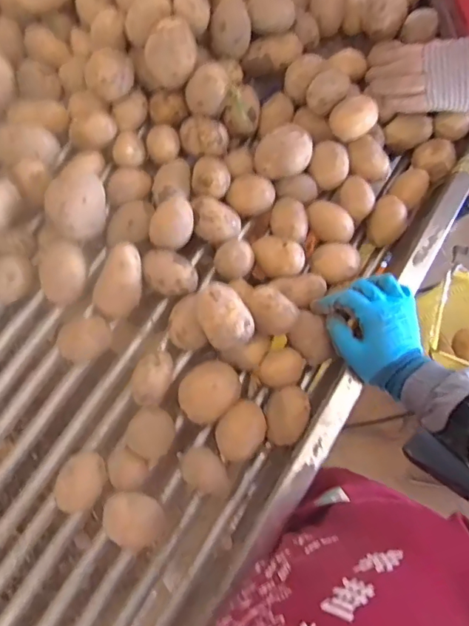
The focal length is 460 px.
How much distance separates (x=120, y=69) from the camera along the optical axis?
0.58 m

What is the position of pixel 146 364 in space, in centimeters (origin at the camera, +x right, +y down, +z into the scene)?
(-10.3, 5.9, 52.9)

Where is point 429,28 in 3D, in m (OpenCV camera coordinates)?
(0.295, -0.433, 0.721)

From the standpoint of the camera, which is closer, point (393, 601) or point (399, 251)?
point (393, 601)

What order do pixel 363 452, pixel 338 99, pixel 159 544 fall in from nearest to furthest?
pixel 159 544, pixel 338 99, pixel 363 452

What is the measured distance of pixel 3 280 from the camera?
539 mm

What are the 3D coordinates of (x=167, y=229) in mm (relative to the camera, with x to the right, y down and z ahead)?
(-82, -103, 559)

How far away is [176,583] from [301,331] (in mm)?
319

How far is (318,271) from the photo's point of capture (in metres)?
0.60

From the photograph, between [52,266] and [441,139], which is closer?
[52,266]

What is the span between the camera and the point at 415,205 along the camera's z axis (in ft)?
2.12

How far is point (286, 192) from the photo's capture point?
0.64 m

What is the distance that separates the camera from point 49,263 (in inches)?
21.45

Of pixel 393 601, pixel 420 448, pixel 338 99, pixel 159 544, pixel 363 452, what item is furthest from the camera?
pixel 363 452

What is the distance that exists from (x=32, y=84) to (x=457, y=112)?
0.60 metres

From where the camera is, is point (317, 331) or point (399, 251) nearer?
point (317, 331)

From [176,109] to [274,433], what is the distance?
45.1 centimetres

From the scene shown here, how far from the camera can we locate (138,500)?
488mm

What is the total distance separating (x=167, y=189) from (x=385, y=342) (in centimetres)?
32.8

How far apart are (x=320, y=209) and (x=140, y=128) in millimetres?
282

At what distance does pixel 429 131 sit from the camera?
0.66 meters

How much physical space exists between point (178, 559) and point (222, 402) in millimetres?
185

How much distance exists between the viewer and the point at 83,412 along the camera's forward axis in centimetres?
55.7
